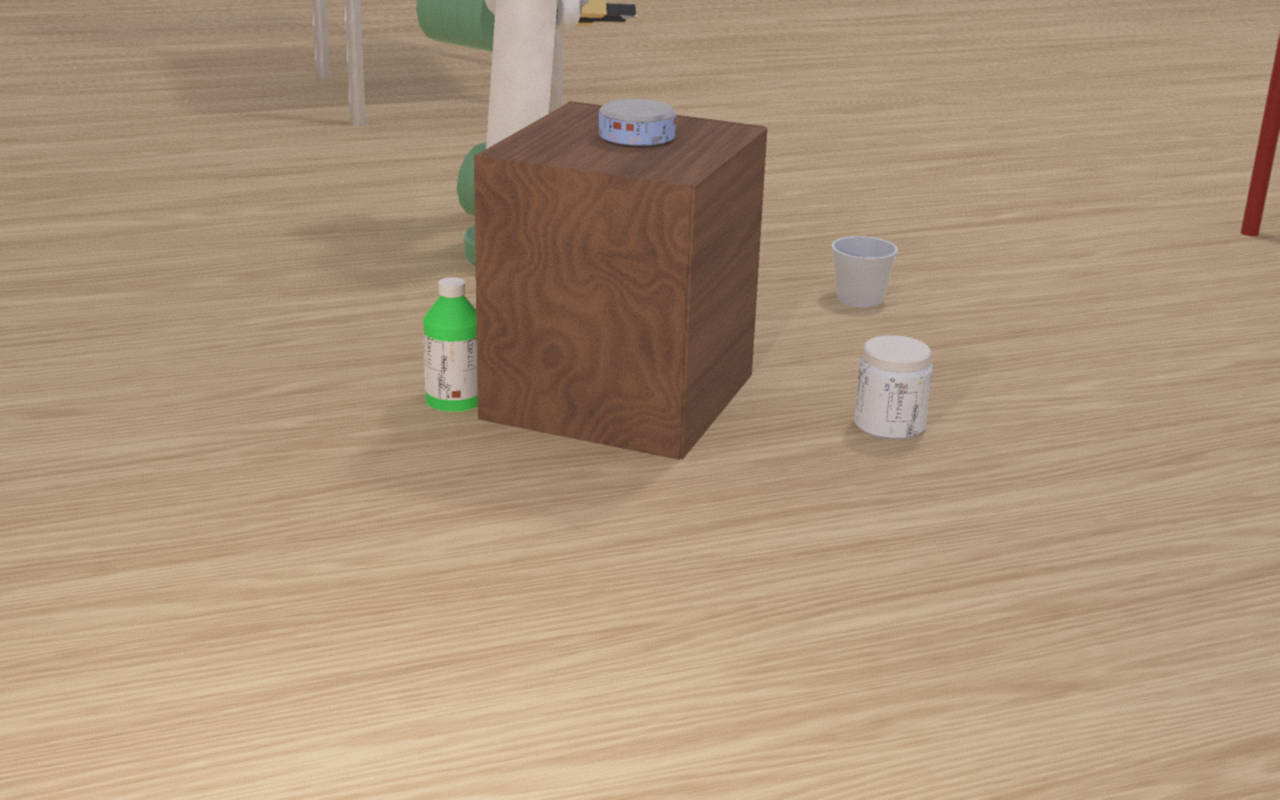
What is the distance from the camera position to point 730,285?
182.6 centimetres

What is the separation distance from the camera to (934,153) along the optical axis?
2.904 meters

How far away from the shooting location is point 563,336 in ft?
5.787

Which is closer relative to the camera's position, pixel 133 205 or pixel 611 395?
pixel 611 395

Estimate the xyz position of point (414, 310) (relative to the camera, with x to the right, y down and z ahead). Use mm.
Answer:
(-301, -120, 2147)

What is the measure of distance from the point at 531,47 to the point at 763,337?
0.519 meters

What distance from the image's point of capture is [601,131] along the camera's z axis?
1.776m

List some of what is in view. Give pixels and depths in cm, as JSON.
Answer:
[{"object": "can", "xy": [637, 123], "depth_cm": 174.5}, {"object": "cup", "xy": [862, 269], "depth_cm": 217.0}]

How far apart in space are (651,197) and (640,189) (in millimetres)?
14

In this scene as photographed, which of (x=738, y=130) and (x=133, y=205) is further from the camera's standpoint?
(x=133, y=205)

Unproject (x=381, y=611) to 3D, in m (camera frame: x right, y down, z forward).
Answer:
(-0.238, 0.194, 1.477)

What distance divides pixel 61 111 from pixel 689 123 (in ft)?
5.310

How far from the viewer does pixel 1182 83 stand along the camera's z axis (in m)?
3.449

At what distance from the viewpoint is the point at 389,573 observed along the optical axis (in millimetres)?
1537

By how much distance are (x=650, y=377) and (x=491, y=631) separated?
0.401m

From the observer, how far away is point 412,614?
1474 millimetres

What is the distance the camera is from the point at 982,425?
1.873 meters

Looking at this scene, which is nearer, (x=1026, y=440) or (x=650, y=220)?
(x=650, y=220)
